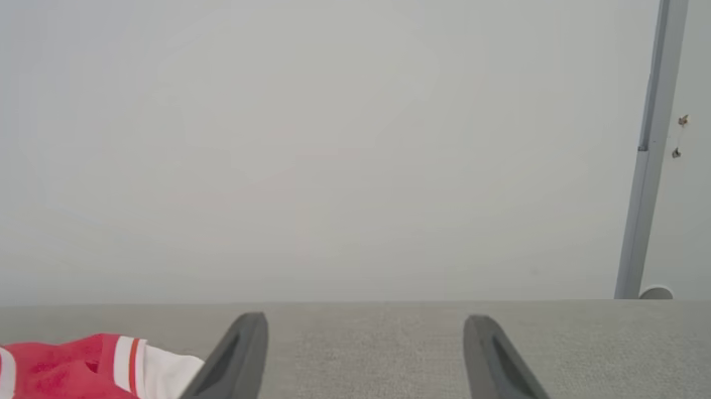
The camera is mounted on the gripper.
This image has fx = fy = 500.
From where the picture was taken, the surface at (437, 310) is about 43.1 centimetres away.
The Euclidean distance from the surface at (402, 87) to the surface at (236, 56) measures 17.9 centimetres.
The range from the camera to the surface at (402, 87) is 53.9 centimetres.
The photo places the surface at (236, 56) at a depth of 54.4 centimetres.
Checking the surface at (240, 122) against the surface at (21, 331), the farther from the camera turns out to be the surface at (240, 122).
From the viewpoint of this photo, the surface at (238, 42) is 53.9 centimetres away.
